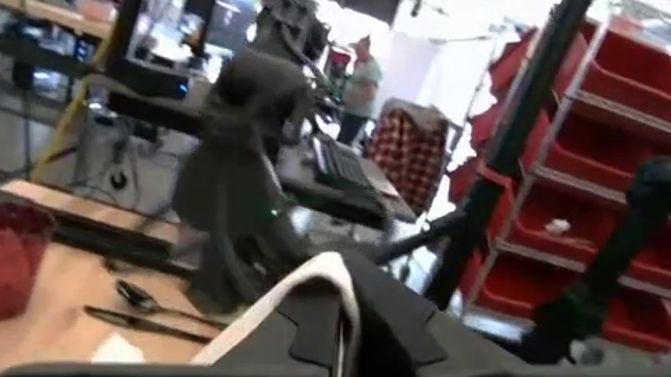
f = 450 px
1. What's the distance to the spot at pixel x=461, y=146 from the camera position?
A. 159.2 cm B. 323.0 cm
B.
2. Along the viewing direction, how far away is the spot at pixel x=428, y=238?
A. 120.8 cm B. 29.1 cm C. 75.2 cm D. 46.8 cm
C.
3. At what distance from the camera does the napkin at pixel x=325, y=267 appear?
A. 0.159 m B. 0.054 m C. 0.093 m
C.
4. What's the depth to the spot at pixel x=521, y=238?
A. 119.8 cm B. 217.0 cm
B.
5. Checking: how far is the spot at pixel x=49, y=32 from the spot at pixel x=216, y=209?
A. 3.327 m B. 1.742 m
A.
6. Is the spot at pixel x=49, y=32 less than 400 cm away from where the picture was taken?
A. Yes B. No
A.
